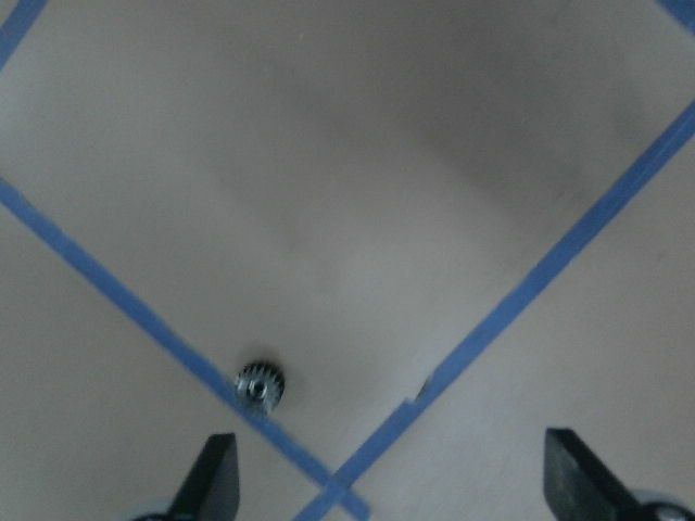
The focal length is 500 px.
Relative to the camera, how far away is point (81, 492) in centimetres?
24.5

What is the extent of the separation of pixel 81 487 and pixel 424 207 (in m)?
0.213

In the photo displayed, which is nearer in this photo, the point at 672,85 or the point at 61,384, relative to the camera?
the point at 672,85

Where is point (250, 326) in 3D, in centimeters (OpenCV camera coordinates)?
(-4.7, 3.1, 22.7)

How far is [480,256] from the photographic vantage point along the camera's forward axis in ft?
0.712

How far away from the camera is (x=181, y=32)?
20.8 cm

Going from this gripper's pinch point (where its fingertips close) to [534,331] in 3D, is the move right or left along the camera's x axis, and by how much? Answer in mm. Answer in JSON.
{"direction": "right", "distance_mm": 69}

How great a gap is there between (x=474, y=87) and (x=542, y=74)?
2.8cm

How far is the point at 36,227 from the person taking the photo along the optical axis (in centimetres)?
22.5

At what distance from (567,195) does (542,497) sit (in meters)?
0.139

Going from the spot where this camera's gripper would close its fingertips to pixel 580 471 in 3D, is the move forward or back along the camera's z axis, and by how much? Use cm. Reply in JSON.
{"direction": "back", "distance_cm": 3.8}

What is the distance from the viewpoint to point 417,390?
0.227 meters

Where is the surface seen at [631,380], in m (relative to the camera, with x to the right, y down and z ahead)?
(0.123, 0.055, 0.222)

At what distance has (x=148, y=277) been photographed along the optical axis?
0.226 m

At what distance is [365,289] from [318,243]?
0.094 ft

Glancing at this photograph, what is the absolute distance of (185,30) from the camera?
0.208m

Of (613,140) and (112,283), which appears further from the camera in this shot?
(112,283)

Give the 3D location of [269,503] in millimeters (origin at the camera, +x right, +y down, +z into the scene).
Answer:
(-40, 118, 240)

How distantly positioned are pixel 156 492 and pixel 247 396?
69 mm

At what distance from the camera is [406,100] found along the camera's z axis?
0.208 meters

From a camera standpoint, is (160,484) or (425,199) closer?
(425,199)

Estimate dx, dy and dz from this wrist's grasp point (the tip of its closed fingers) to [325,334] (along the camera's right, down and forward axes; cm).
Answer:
(-2.4, -2.5, 6.6)

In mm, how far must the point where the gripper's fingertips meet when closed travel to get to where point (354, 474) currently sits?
87

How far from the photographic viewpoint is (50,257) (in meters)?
0.227

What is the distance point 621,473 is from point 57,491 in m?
0.270
